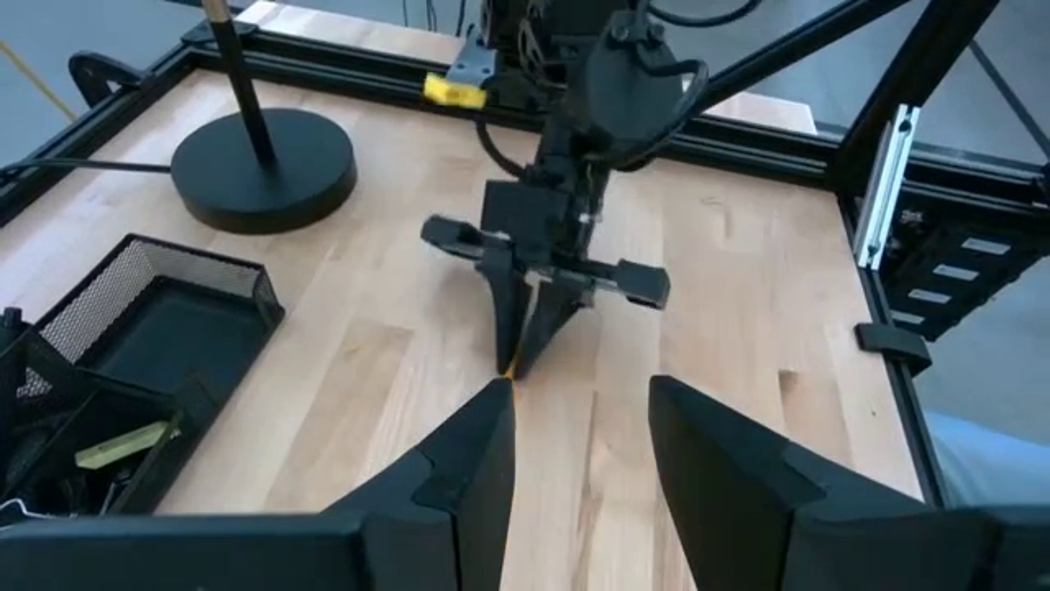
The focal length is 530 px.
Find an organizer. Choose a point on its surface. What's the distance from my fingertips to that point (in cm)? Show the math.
Where the fingertips would meet: pixel (578, 393), depth ≈ 11.0 cm
Organizer: pixel (133, 360), depth ≈ 36.2 cm
Ahead = object depth − fingertip depth = 36.2 − 11.0 = 25.2 cm
Right of the fingertips ≈ -28.2 cm
Down from the fingertips ≈ 2.2 cm
Straight-line distance = √(ahead² + right² + down²) = √(25.2² + (-28.2)² + 2.2²) = 37.9 cm
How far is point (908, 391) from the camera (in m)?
0.413
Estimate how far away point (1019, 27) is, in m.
3.138
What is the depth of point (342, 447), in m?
0.342
